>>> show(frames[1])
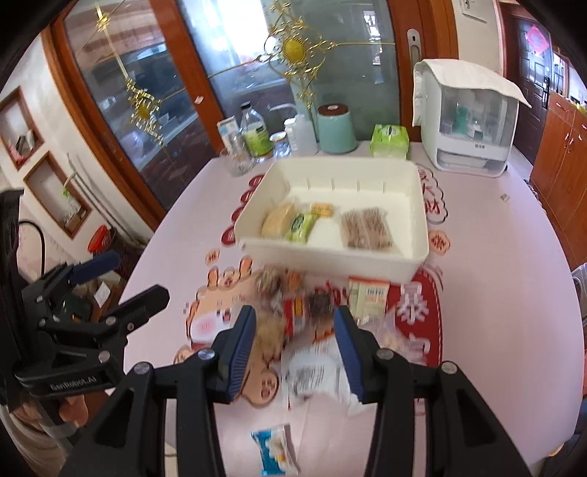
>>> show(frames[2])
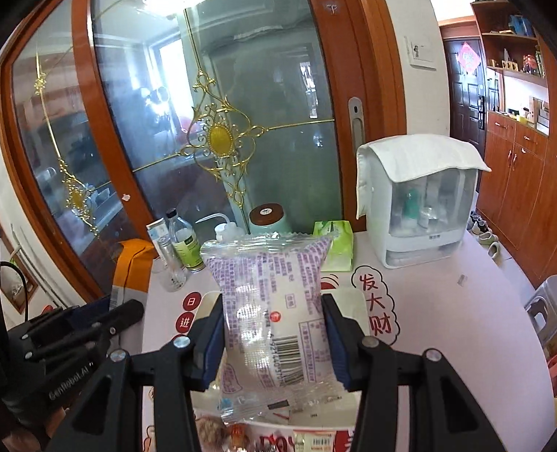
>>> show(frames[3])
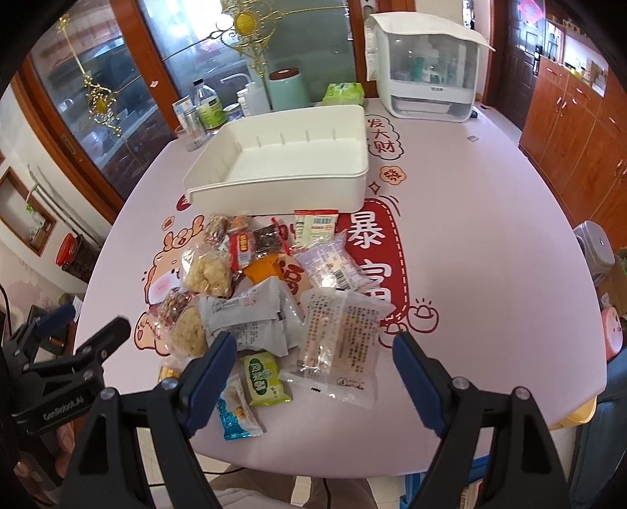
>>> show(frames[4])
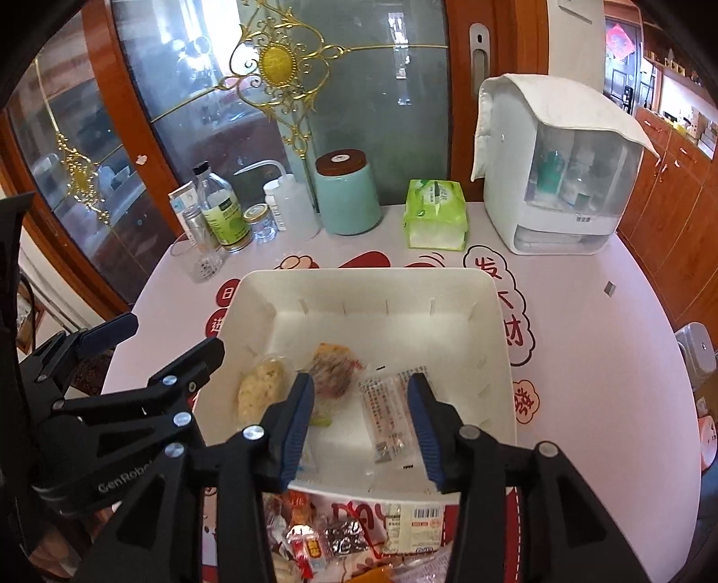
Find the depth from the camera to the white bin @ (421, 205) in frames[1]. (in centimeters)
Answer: The camera's distance to the white bin @ (421, 205) in frames[1] comes out to 32.0 cm.
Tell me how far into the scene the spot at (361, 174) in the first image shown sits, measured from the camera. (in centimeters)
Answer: In camera coordinates, the spot at (361, 174) in the first image shown has a depth of 45.0 cm.
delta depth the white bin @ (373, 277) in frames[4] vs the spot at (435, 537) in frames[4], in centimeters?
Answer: Subtracting the depth of the spot at (435, 537) in frames[4] from that of the white bin @ (373, 277) in frames[4] gives 12.5 cm.
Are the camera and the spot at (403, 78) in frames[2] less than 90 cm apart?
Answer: yes
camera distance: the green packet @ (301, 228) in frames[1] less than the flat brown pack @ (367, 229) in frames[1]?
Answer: no
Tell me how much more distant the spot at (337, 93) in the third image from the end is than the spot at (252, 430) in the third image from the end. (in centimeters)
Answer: Subtracting the depth of the spot at (252, 430) in the third image from the end from that of the spot at (337, 93) in the third image from the end gives 20.5 cm.
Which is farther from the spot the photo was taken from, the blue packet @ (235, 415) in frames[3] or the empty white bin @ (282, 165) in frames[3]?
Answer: Of the blue packet @ (235, 415) in frames[3] and the empty white bin @ (282, 165) in frames[3], the more remote from the camera is the empty white bin.
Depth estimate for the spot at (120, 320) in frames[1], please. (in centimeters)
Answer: The distance between the lens and the spot at (120, 320) in frames[1] is 9.9 cm.
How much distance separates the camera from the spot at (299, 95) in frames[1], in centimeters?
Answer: The camera's distance to the spot at (299, 95) in frames[1] comes out to 57.8 cm.
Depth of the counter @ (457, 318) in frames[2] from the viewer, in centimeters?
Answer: Seen from the camera, the counter @ (457, 318) in frames[2] lies at a depth of 33.1 cm.
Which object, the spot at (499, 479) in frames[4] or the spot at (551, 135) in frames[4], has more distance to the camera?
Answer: Of the spot at (499, 479) in frames[4] and the spot at (551, 135) in frames[4], the one with the larger depth is the spot at (551, 135) in frames[4].
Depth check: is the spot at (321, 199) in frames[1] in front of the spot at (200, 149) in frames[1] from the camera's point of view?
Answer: yes
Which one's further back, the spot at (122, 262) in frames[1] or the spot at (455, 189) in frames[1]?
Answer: Comparing how far the spot at (122, 262) in frames[1] and the spot at (455, 189) in frames[1] are from the camera, the farther is the spot at (122, 262) in frames[1].
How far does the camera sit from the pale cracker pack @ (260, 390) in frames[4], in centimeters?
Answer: The pale cracker pack @ (260, 390) in frames[4] appears at a camera distance of 30.3 cm.
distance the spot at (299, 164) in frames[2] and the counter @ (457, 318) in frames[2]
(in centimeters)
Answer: In the real scene, the spot at (299, 164) in frames[2] and the counter @ (457, 318) in frames[2] are separated by 54.1 cm, point to point.
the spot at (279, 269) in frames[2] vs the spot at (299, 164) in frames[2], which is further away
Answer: Between the spot at (279, 269) in frames[2] and the spot at (299, 164) in frames[2], the more distant from the lens is the spot at (299, 164) in frames[2].
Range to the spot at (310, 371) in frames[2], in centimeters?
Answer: The z-distance from the camera to the spot at (310, 371) in frames[2] is 8.7 cm.
